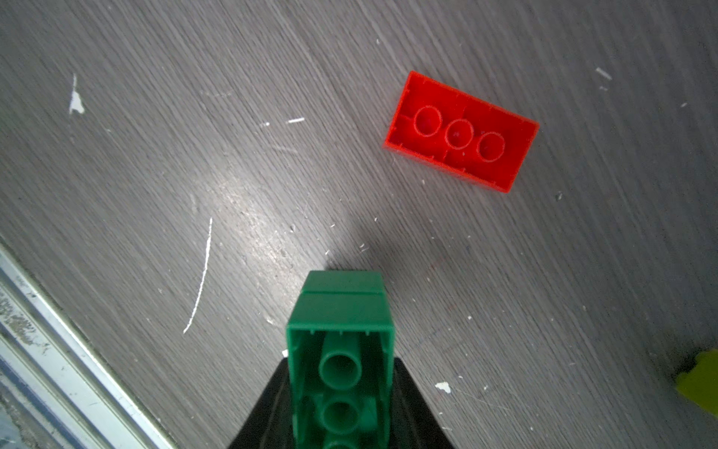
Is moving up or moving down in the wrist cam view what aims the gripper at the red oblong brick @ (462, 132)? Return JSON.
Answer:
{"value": "up"}
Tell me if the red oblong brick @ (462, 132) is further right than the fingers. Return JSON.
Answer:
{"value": true}
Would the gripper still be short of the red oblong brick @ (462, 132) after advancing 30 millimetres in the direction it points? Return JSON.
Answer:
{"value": true}
